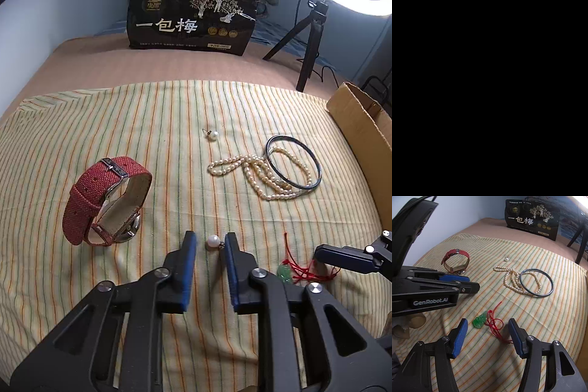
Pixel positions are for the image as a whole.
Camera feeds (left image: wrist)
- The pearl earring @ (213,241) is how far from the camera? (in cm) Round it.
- 13 cm
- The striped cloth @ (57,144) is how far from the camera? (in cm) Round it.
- 14 cm
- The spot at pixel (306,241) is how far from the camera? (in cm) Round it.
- 13 cm
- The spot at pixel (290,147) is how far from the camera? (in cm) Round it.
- 18 cm
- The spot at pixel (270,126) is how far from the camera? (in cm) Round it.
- 19 cm
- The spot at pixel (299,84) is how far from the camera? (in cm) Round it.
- 26 cm
